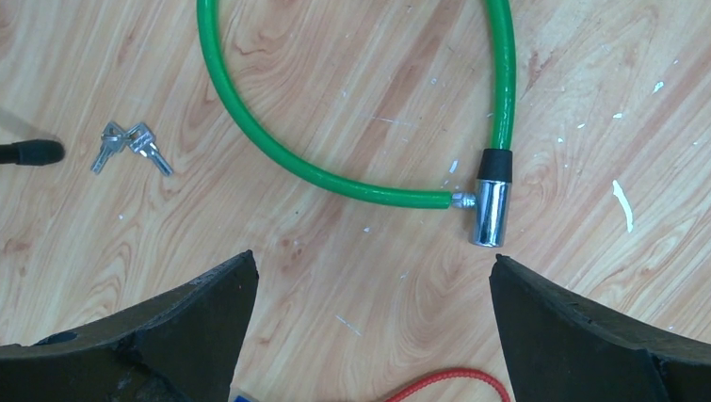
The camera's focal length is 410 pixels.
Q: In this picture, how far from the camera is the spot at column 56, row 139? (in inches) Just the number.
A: 12.2
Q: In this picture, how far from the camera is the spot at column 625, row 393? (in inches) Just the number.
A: 2.6
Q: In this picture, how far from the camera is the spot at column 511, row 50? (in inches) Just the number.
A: 9.2
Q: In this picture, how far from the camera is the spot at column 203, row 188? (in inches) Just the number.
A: 11.5
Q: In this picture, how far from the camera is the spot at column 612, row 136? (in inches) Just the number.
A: 9.3
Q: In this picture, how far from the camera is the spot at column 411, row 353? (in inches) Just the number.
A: 11.1
